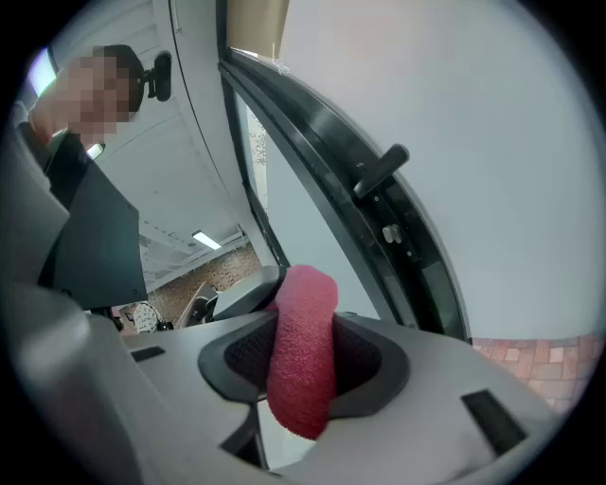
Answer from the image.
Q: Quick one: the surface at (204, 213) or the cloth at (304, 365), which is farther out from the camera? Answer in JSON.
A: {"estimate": "surface at (204, 213)"}
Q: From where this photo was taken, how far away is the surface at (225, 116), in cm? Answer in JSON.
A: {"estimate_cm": 112.4}
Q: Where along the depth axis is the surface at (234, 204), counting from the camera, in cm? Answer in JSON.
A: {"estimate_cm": 253.5}
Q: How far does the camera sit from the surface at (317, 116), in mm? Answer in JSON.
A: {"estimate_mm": 275}
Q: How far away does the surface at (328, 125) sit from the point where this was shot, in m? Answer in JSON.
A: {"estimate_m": 0.267}
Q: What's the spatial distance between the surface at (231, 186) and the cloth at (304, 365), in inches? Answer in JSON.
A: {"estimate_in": 100.8}
